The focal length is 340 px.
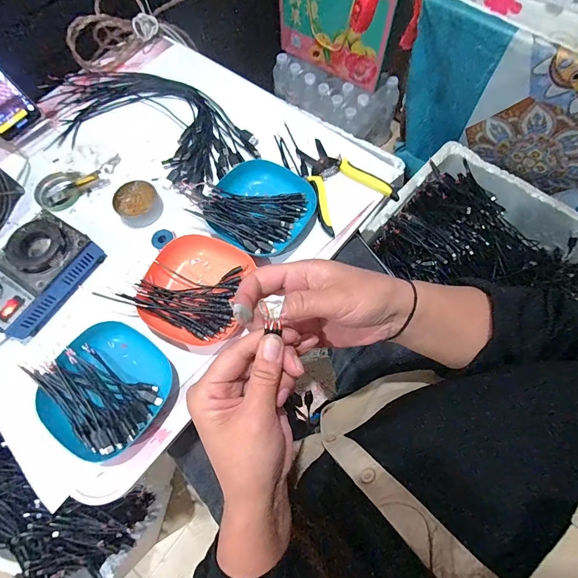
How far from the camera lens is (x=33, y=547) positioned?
1.926 feet

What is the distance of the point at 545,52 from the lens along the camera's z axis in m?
0.570

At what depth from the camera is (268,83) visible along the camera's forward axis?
3.494 ft

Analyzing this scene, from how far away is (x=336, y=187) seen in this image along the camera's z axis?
0.500m

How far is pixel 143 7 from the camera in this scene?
624 millimetres

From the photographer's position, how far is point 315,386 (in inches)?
35.45

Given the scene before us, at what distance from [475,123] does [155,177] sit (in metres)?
0.688

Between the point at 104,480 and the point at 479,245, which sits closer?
the point at 104,480

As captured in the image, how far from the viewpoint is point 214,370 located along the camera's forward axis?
0.234 m

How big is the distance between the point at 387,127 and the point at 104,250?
3.078 feet

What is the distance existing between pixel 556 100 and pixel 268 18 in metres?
0.760

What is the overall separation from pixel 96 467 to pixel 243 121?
1.726ft

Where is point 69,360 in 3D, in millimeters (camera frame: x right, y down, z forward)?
(-263, 86, 409)

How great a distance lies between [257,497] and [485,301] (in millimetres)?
253

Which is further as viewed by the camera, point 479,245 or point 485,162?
point 485,162

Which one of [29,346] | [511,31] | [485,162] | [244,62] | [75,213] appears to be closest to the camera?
[29,346]

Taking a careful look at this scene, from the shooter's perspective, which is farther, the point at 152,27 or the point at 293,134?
the point at 152,27

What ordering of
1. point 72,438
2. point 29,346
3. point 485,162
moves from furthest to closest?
point 485,162, point 29,346, point 72,438

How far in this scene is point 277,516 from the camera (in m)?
0.253

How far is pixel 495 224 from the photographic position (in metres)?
0.734

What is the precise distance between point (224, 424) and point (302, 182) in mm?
364

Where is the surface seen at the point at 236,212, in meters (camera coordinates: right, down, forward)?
(-0.073, -0.107, 0.478)

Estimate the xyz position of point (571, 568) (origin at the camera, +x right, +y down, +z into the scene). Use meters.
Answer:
(0.114, 0.113, 0.138)
